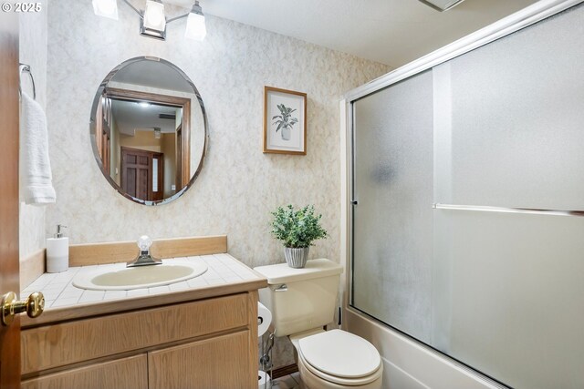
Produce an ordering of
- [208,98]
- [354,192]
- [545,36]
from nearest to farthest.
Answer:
[545,36] < [208,98] < [354,192]

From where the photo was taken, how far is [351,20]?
1.81 meters

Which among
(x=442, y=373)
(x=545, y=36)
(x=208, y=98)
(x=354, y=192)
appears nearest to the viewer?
(x=545, y=36)

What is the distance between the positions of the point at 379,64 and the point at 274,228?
5.33 ft

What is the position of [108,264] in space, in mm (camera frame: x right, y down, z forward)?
(-915, 350, 1479)

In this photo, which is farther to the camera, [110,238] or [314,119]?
[314,119]

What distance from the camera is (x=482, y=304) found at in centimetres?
132

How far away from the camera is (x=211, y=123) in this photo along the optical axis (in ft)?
5.77

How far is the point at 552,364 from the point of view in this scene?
3.60 ft

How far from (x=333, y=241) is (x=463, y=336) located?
99 centimetres

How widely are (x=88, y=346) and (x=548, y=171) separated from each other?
1.71 meters

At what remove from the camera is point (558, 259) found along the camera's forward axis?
1072mm

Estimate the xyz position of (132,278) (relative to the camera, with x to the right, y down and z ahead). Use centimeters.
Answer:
(-76, 40, 143)

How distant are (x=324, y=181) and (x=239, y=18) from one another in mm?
1174

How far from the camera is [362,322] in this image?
1.99 m

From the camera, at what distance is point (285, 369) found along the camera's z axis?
1947mm

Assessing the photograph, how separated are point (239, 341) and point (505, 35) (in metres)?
1.65

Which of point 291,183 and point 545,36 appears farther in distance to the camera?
point 291,183

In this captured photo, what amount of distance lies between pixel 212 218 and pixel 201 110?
629 millimetres

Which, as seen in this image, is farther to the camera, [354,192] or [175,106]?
[354,192]

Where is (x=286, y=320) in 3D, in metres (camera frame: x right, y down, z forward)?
(-0.03, 0.71, 1.68)

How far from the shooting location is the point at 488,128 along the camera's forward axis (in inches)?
50.5

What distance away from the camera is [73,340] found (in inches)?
37.3
